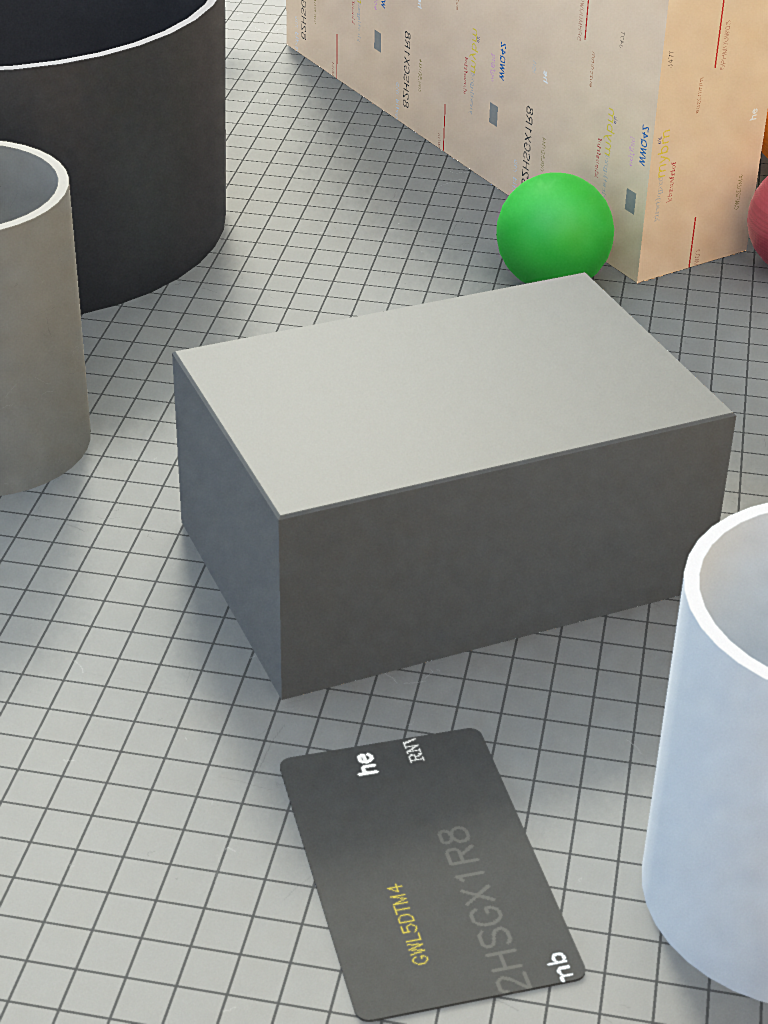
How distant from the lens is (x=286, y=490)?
1.526 ft

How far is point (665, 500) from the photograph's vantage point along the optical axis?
1.662ft

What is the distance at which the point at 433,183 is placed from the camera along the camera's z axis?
0.75m

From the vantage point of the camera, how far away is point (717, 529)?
0.41 meters

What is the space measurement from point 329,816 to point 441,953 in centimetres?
5.1

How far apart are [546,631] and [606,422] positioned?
0.06 m

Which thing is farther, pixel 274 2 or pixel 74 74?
pixel 274 2

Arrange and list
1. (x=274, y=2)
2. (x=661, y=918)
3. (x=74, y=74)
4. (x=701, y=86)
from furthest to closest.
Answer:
(x=274, y=2) > (x=701, y=86) > (x=74, y=74) > (x=661, y=918)

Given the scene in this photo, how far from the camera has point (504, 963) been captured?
1.374 ft

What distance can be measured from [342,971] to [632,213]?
34.9 cm

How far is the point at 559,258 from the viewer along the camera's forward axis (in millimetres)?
653

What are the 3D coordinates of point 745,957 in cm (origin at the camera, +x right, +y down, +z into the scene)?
(8.0, 9.9, 40.7)

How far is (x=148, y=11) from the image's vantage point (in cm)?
73.5

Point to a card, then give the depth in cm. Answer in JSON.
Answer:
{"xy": [426, 875], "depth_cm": 44.0}

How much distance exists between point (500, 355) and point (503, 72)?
23.5cm

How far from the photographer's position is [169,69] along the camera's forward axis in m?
0.63

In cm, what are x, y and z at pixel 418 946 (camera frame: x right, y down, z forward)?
(0.8, 10.0, 42.2)

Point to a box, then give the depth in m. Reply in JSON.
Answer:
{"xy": [443, 476], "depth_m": 0.471}

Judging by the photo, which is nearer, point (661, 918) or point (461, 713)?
point (661, 918)
